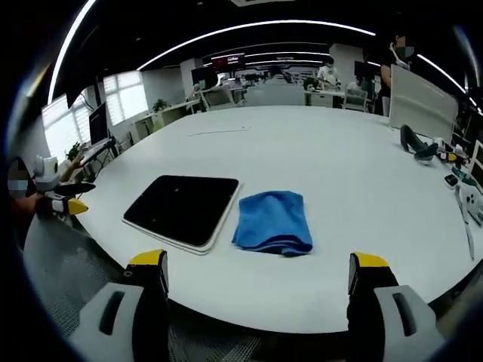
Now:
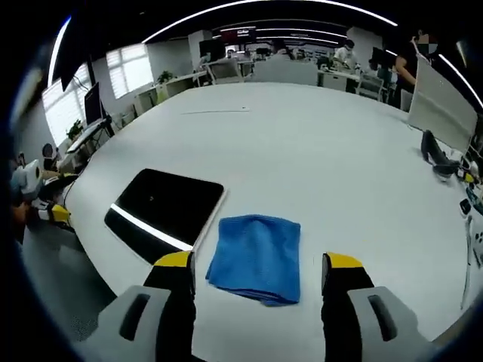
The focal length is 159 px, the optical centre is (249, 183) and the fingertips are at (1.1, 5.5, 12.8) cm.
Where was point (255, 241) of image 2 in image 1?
[270, 208]
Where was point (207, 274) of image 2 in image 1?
[233, 239]
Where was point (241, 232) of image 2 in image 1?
[257, 205]
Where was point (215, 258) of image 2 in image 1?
[239, 226]
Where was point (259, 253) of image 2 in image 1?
[274, 216]
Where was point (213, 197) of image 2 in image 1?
[230, 189]
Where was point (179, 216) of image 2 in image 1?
[202, 203]
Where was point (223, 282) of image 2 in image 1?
[247, 242]
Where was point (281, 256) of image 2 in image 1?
[291, 216]
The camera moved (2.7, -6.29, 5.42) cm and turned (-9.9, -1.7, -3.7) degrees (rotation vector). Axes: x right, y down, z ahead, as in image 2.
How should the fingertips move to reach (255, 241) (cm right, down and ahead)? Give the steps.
Match in image 1: (270, 208)
Lens distortion: small
Without the rotation = (270, 208) rotated by (9.9, 1.7, 3.7) degrees = (274, 182)
Disparity in y = 182 − 241 = -59 px
Pixels from centre = 182 − 183 = -1 px
Depth = (focal length × move down − pixels from centre × move ahead) ÷ disparity = (159 × (-6.29) − (-1) × 5.42) ÷ (-59) = (-1000.11 − (-5.42)) ÷ (-59) = -994.69 ÷ (-59) = 16.9 cm
Right of the camera ≈ 0.7 cm
Down from the camera ≈ 6.4 cm
From the fingertips = (right, down, depth) − fingertips = (0.7, 6.4, 16.9) − (1.1, 5.5, 12.8) = (-0.4, 0.9, 4.1) cm
Is that point where the fingertips would close? no
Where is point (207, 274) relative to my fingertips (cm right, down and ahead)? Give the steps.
Match in image 1: (233, 239)
Lens distortion: too large to triangulate
Depth by eye ≈ 15.0 cm
Right of the camera ≈ -4.7 cm
Down from the camera ≈ 10.1 cm
From the fingertips = (right, down, depth) − fingertips = (-4.7, 10.1, 15.0) − (1.1, 5.5, 12.8) = (-5.8, 4.6, 2.2) cm
Is that point where the fingertips would close? no
